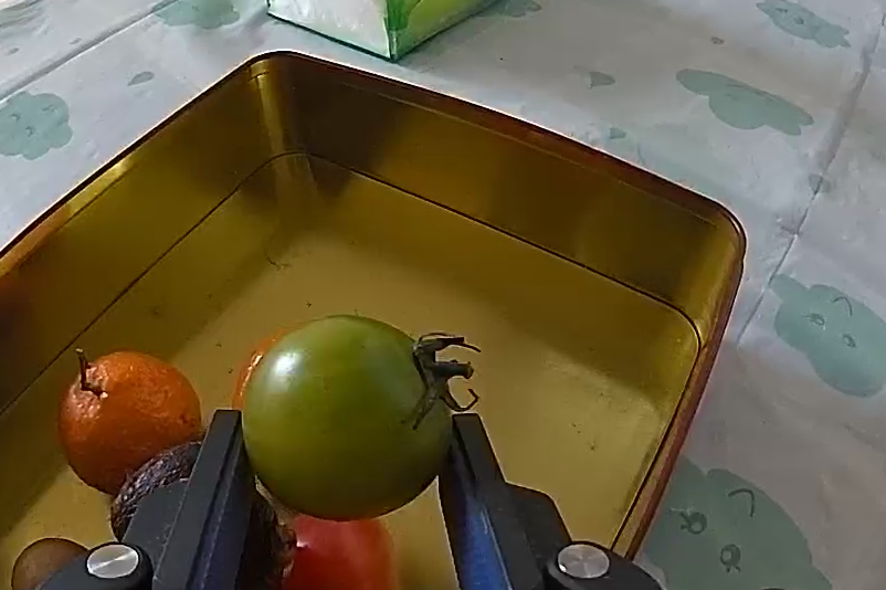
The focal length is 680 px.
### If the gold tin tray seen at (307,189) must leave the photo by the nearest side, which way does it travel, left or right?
Left.

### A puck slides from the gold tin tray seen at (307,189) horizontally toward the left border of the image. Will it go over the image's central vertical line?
No.

